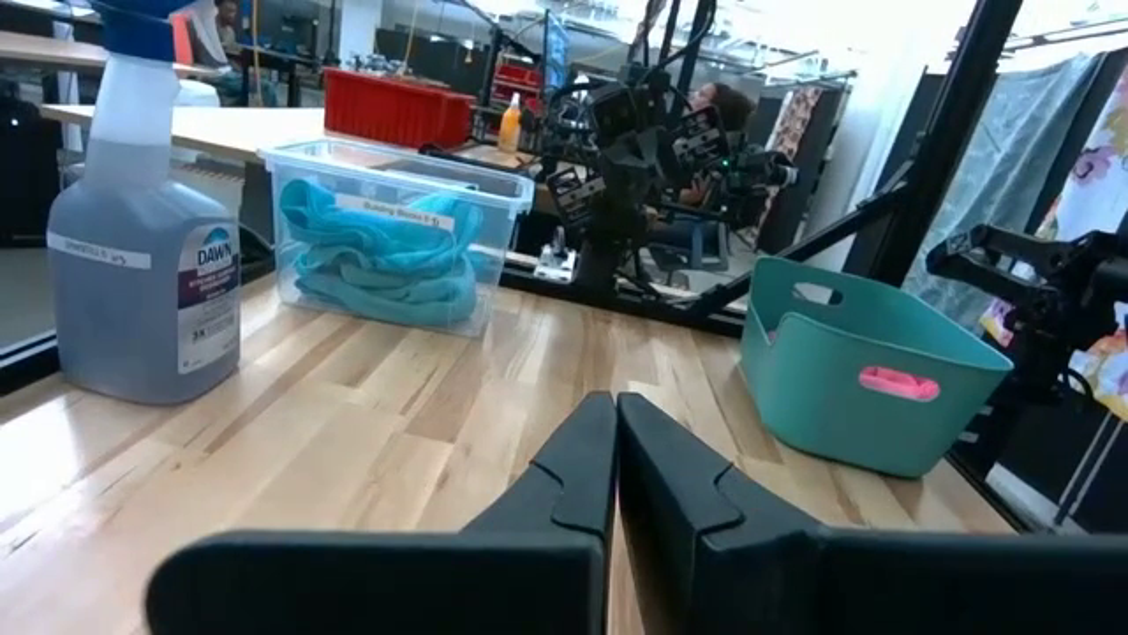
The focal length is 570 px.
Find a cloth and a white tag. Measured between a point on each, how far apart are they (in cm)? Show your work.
Cloth: pixel (385, 267), depth ≈ 55.4 cm
White tag: pixel (103, 254), depth ≈ 34.0 cm
Gap in the image plane ≈ 10.3 cm
Depth gap = 55.4 − 34.0 = 21.4 cm
Total distance = √(gap in the image plane² + depth gap²) = √(10.3² + 21.4²) = 23.7 cm
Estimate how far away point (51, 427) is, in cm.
33.8
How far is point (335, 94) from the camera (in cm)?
202.4
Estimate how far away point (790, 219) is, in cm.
515.6
